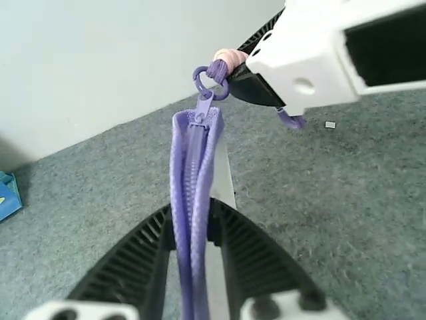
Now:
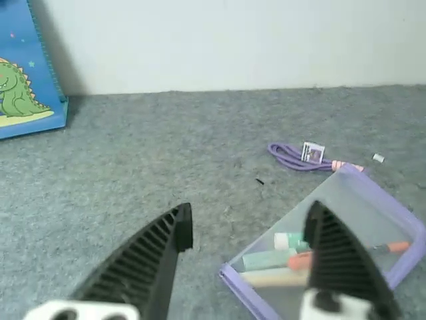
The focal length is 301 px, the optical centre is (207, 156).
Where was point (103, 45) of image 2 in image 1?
[28, 108]
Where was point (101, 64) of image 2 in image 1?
[34, 127]
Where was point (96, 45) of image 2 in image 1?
[20, 111]
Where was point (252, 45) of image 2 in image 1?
[176, 55]
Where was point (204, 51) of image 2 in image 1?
[131, 76]
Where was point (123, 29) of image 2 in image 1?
[41, 85]
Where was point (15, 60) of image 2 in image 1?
out of view
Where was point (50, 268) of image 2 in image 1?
out of view
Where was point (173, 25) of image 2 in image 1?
[90, 63]
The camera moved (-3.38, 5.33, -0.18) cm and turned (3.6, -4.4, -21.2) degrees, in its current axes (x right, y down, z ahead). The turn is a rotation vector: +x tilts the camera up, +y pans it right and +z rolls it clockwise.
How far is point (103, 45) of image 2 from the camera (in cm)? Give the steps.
Same point in image 1: (28, 108)
Lens distortion: small
With the camera's turn undone = (28, 108) rotated by (-3.6, 4.4, 21.2) degrees = (84, 74)
Shift in y = 74 - 45 = 29 px
Pixels from centre = 74 - 156 = -82 px
Depth = (focal length * move down - pixels from centre * move ahead) / shift = (301 * 5.33 - (-82) * (-0.18)) / 29 = (1604.33 - 14.76) / 29 = 1589.57 / 29 = 54.8 cm
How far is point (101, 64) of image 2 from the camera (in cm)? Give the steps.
Same point in image 1: (34, 127)
Lens distortion: small
With the camera's turn undone = (34, 127) rotated by (-3.6, 4.4, 21.2) degrees = (82, 93)
Shift in y = 93 - 64 = 29 px
Pixels from centre = 93 - 156 = -63 px
Depth = (focal length * move down - pixels from centre * move ahead) / shift = (301 * 5.33 - (-63) * (-0.18)) / 29 = (1604.33 - 11.34) / 29 = 1592.99 / 29 = 54.9 cm
